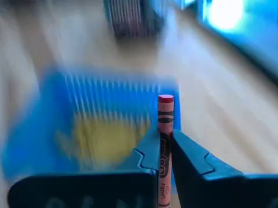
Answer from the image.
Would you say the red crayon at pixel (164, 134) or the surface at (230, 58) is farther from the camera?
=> The surface at (230, 58).
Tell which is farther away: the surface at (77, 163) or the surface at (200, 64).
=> The surface at (200, 64).
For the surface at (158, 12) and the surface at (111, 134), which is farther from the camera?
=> The surface at (158, 12).
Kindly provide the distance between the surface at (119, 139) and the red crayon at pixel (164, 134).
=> 13.4 cm.
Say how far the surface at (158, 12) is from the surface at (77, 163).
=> 29.8 cm.
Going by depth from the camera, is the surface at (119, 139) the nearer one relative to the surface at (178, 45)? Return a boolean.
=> True
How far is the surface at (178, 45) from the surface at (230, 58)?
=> 10.2 cm.
